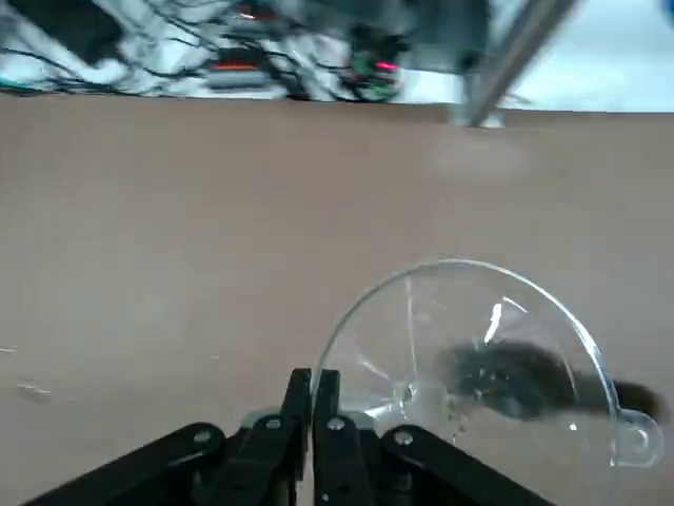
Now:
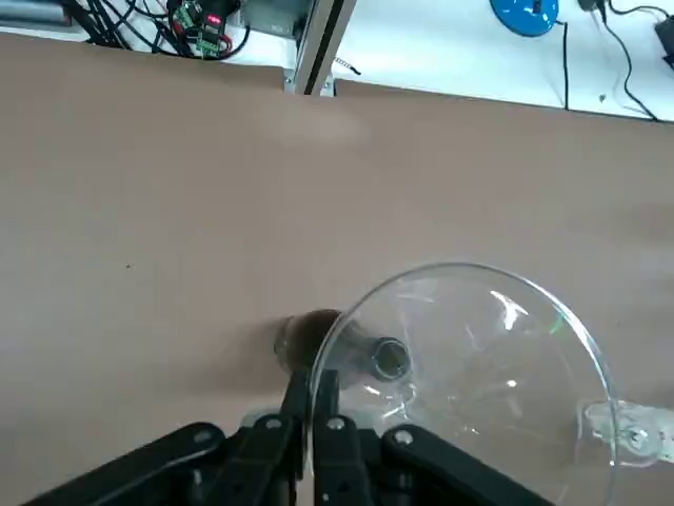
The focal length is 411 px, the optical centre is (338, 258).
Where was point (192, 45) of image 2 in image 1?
[367, 91]
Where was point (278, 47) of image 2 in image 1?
[444, 84]
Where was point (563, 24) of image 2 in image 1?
out of view
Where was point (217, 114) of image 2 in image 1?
[391, 152]
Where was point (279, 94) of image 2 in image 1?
[445, 129]
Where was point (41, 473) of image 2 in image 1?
hidden
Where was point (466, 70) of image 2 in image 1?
[638, 85]
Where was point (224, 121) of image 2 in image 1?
[398, 158]
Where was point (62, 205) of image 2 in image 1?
[267, 239]
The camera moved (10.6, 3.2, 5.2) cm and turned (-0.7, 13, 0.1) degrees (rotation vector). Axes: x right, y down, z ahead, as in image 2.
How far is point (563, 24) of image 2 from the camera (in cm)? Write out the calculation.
Match in image 1: out of view, so can't triangulate
Depth ≈ 76.3 cm
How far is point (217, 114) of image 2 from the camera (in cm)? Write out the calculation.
Match in image 1: (391, 152)
Lens distortion: small
Corrected for the turn = (391, 152) rotated by (0.7, -13, -0.1) degrees = (297, 147)
Parallax in x = 297 - 217 = 80 px
Pixels from centre = 297 - 338 = -41 px
Depth = (focal length × move right - pixels from centre × move ahead) / parallax = (411 × 10.6 - (-41) × 5.2) / 80 = (4356.6 - (-213.2)) / 80 = 4569.8 / 80 = 57.1 cm
